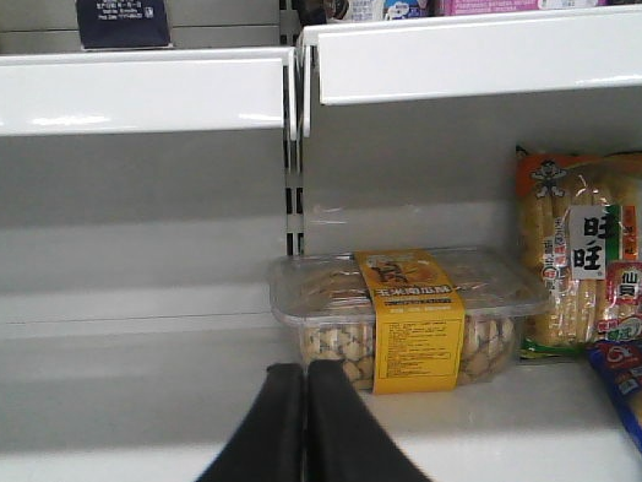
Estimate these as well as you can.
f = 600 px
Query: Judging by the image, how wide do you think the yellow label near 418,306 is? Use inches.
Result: Roughly 2.7 inches
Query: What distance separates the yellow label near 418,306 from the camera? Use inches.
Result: Roughly 19.4 inches
